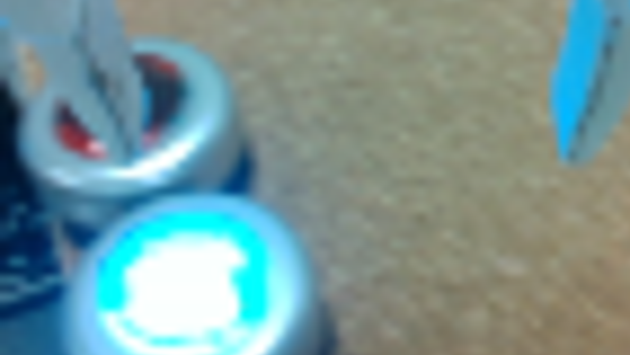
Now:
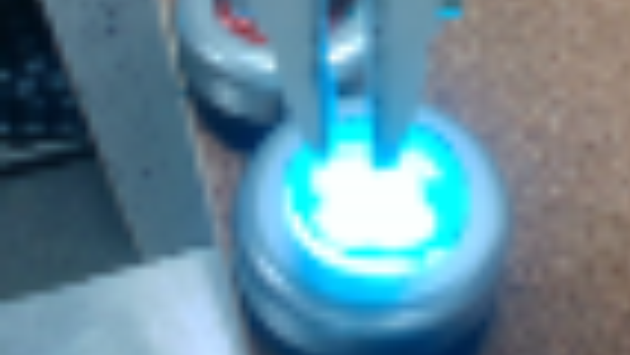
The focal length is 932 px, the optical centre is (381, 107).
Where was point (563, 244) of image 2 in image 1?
[393, 314]
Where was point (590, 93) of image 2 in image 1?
[423, 172]
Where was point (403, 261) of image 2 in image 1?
[206, 342]
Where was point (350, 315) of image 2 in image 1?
out of view
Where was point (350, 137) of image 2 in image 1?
[163, 234]
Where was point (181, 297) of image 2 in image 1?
out of view
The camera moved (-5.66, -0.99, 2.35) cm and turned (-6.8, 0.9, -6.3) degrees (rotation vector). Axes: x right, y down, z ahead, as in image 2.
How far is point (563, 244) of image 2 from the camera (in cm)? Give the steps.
Same point in image 1: (393, 314)
Lens distortion: small
Corrected for the turn = (393, 314) rotated by (6.8, -0.9, 6.3) degrees = (362, 200)
Shift in x = 362 - 563 = -201 px
Pixels from centre = 362 - 381 = -19 px
Depth = (focal length · move right - pixels from centre · move ahead) / shift = (932 · (-5.66) - (-19) · 2.35) / (-201) = (-5275.12 - (-44.65)) / (-201) = -5230.47 / (-201) = 26.0 cm
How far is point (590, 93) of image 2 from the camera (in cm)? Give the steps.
Same point in image 1: (423, 172)
Lens distortion: small
Corrected for the turn = (423, 172) rotated by (6.8, -0.9, 6.3) degrees = (407, 65)
Shift in x = 407 - 590 = -183 px
Pixels from centre = 407 - 381 = 26 px
Depth = (focal length · move right - pixels from centre · move ahead) / shift = (932 · (-5.66) - 26 · 2.35) / (-183) = (-5275.12 - 61.1) / (-183) = -5336.22 / (-183) = 29.2 cm
